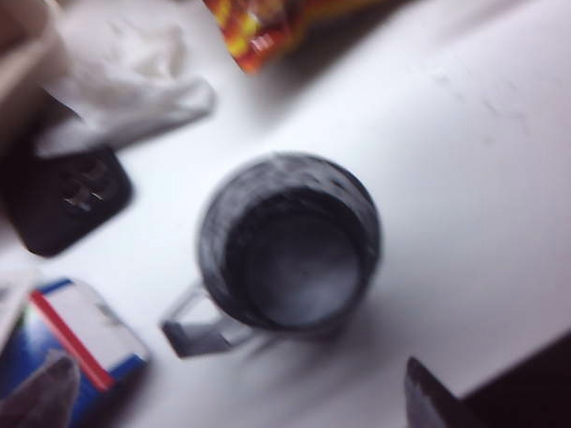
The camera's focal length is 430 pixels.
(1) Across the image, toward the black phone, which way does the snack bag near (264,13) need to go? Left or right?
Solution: Left
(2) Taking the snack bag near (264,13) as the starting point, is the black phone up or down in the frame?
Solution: Down
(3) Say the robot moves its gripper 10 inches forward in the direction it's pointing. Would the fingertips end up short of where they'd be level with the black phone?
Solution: No
